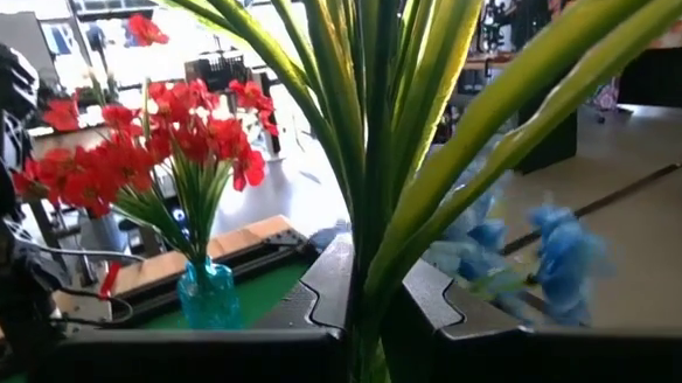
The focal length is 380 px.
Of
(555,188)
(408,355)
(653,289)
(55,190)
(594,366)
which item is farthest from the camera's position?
(555,188)

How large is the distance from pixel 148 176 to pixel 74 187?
0.053m

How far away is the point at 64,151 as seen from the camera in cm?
29.2

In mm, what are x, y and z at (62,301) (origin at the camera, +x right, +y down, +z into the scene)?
(-399, 158, 531)

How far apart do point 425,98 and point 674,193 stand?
3.169 m

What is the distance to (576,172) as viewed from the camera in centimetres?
294.3

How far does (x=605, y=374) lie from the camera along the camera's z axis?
0.117 feet

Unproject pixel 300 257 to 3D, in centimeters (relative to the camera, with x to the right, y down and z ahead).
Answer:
(-6.5, 10.6, 61.2)

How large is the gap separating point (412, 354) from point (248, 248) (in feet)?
1.967

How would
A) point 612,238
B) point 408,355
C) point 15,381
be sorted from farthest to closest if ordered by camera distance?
1. point 612,238
2. point 15,381
3. point 408,355

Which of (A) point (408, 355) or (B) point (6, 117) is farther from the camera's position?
(B) point (6, 117)

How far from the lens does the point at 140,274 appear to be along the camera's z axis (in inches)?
24.60

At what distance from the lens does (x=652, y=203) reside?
235.1 centimetres

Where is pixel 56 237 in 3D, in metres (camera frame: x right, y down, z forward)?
(-1.865, 0.303, 2.429)

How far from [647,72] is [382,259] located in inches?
200.49

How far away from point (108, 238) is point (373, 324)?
2.636 meters

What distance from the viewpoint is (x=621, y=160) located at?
9.994ft

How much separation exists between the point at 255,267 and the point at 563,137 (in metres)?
3.326

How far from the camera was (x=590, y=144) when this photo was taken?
3.499 meters

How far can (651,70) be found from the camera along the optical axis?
388.1 cm

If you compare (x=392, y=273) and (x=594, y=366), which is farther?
(x=392, y=273)

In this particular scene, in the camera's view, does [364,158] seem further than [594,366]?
Yes

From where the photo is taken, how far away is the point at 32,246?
0.448 metres
